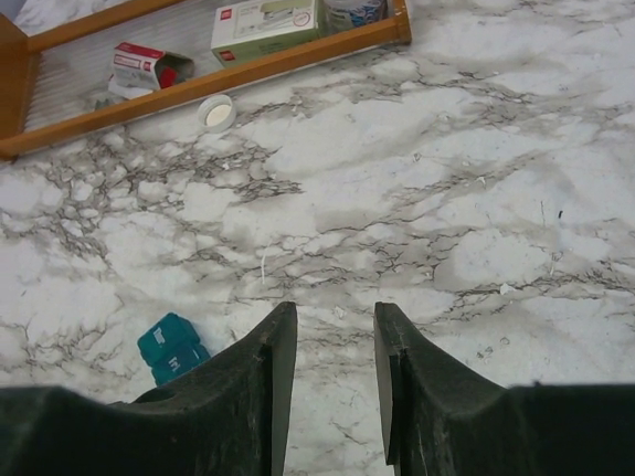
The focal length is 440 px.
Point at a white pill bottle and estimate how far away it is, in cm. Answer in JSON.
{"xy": [351, 9], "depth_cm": 39.5}
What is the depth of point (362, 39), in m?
0.399
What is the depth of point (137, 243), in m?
0.413
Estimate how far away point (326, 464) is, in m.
0.296
